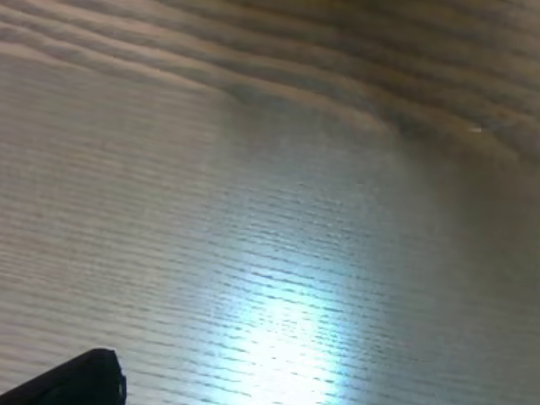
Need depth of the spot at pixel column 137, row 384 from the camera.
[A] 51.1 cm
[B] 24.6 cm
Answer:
[B]
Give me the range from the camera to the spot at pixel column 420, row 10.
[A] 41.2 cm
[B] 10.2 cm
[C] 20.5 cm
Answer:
[C]
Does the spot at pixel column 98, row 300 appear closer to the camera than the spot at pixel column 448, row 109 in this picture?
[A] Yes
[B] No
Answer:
[B]
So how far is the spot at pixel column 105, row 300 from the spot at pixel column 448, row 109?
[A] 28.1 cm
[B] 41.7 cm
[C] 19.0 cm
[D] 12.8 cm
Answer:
[C]
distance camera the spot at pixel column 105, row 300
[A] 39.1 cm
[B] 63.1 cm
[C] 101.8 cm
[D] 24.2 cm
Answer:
[D]
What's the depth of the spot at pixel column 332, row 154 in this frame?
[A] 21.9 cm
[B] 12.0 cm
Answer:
[A]
